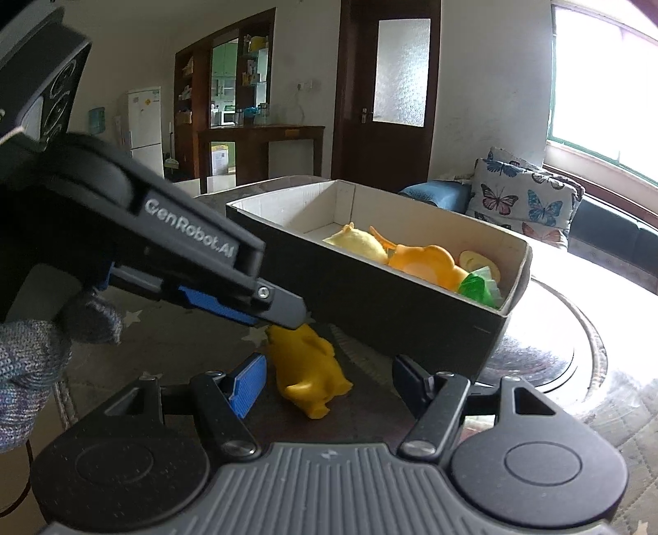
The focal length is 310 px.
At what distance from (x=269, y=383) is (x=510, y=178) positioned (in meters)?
1.612

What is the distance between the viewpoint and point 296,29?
2.054 meters

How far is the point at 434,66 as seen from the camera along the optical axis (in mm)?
1582

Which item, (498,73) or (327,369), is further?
(498,73)

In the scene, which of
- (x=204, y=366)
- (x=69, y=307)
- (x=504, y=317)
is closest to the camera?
(x=69, y=307)

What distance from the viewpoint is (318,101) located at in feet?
7.419

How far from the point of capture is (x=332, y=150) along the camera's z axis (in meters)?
2.387

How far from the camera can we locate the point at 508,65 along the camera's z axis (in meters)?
1.289

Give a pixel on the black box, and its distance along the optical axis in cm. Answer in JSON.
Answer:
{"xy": [411, 317], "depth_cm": 19.3}

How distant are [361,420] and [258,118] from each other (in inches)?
112.51

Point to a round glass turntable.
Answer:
[568,354]

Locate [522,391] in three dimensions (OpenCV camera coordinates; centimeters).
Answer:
(5.8, 3.2, 7.4)

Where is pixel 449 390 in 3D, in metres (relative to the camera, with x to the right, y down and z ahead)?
(0.036, 0.031, 0.082)

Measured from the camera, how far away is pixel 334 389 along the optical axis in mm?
168

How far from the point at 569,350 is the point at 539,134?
183.3 cm

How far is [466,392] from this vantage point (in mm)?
81

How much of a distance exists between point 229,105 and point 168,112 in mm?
974

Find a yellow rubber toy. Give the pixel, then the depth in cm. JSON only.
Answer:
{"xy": [306, 371], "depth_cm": 16.6}

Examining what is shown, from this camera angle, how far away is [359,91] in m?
2.211

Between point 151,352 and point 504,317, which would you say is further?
point 151,352
